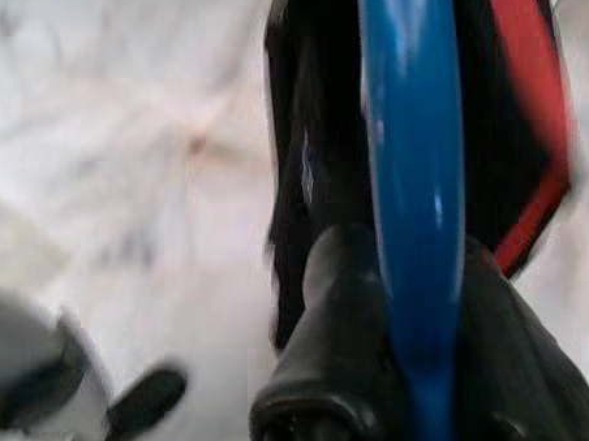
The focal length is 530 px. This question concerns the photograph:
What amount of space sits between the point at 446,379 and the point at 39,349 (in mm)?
407

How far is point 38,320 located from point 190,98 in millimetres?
676

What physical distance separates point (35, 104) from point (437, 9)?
44.56 inches

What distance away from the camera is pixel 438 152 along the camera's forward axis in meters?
0.057

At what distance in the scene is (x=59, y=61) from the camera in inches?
43.05

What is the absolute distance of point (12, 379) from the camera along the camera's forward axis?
39.2 cm

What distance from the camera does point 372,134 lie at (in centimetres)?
6.1

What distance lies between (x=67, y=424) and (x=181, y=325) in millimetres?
336

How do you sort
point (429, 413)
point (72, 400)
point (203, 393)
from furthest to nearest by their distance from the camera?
point (203, 393)
point (72, 400)
point (429, 413)

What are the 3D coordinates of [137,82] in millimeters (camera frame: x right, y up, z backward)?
(-306, 272, -1046)

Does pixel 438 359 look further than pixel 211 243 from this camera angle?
No

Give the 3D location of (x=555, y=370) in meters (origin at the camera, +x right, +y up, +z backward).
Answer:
(0.031, -0.018, -0.059)

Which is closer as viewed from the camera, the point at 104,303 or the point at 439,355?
the point at 439,355

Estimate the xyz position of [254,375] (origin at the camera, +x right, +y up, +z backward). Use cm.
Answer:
(-5.6, -22.3, -76.2)

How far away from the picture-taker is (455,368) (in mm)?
62

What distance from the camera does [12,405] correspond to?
1.325 ft

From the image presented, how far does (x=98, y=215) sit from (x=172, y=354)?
28.7cm

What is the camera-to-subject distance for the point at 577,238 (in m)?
0.805

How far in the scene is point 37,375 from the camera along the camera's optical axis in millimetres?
408

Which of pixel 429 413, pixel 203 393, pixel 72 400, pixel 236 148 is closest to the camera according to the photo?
pixel 429 413

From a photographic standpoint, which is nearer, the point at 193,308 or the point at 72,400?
the point at 72,400

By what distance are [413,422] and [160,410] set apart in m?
0.672

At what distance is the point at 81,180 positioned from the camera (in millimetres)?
953
